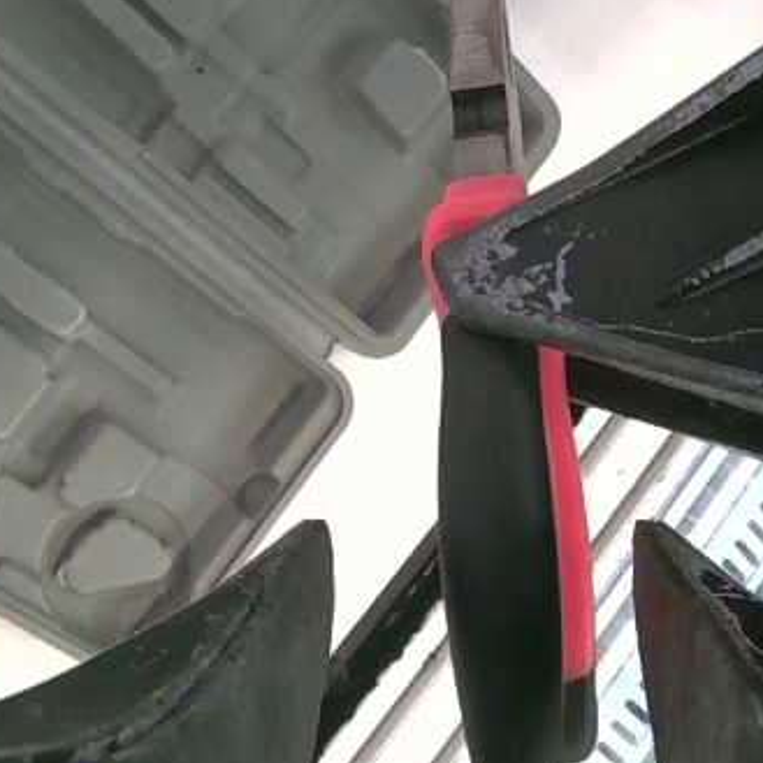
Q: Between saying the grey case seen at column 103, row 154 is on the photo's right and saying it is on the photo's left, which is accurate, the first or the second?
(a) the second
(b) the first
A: a
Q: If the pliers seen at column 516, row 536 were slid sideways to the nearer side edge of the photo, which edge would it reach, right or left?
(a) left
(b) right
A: b
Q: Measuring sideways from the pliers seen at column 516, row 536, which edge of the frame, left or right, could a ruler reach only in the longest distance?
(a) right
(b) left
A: b
